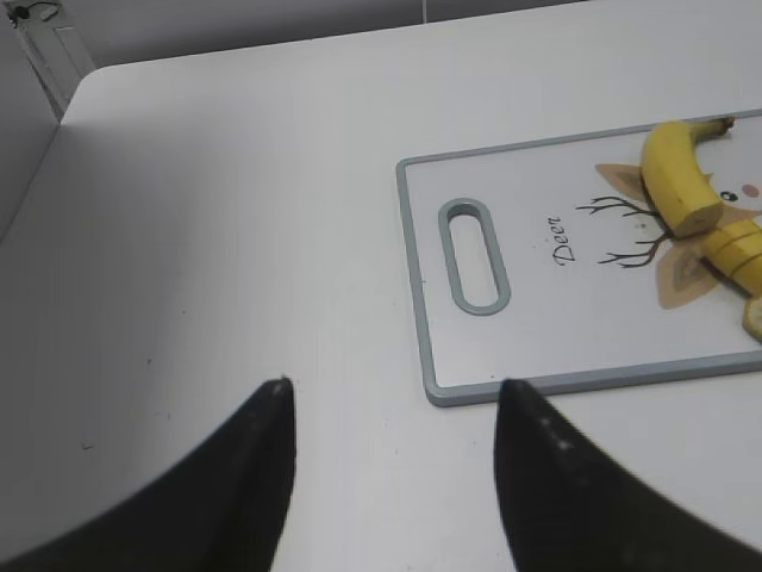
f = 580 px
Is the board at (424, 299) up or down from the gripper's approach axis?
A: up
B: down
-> B
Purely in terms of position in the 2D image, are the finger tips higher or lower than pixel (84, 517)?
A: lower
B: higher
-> B
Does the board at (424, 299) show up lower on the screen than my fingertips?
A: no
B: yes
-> A
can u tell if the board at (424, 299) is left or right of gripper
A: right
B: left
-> A
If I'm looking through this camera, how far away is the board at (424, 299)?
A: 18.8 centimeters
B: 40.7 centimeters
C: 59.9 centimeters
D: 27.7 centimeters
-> B
